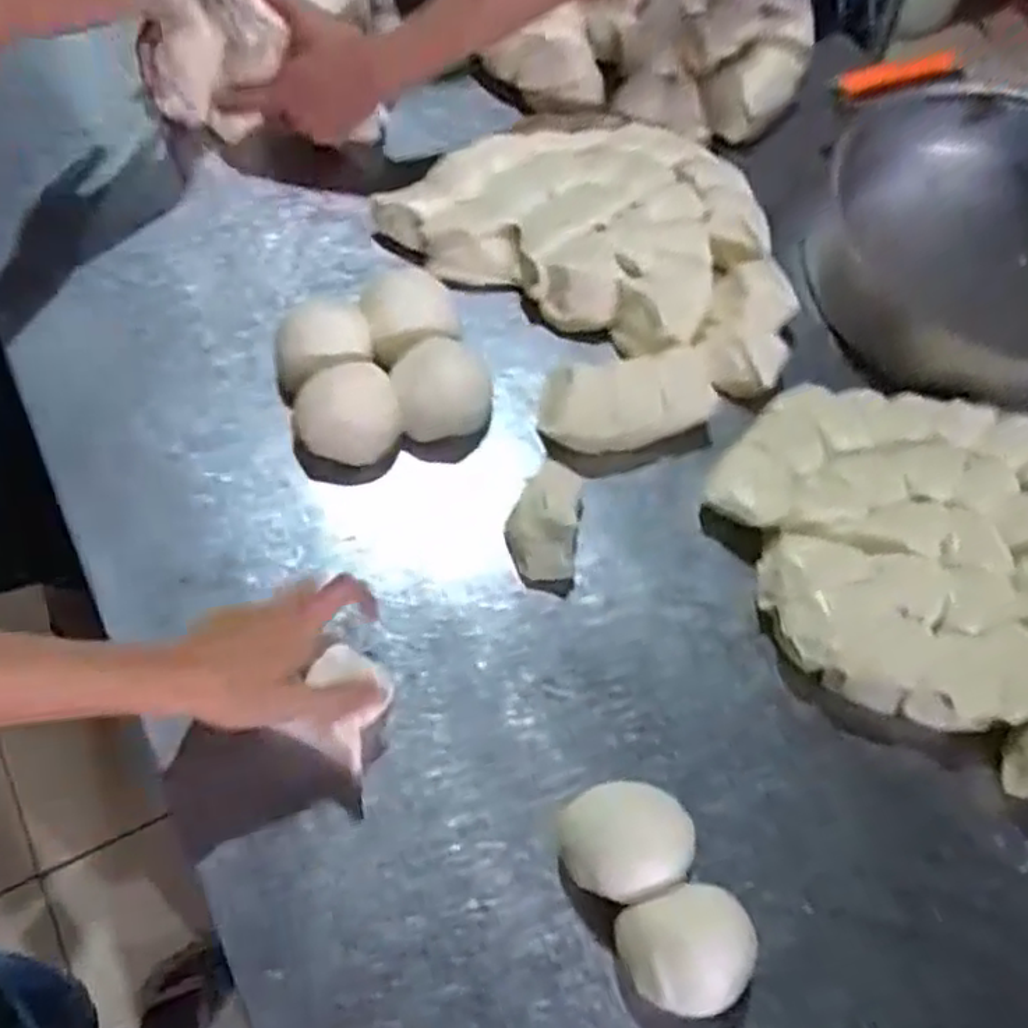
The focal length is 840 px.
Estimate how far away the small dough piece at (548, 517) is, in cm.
61.4
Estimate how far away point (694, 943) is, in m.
0.484
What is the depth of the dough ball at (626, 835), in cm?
53.1
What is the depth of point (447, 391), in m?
0.639
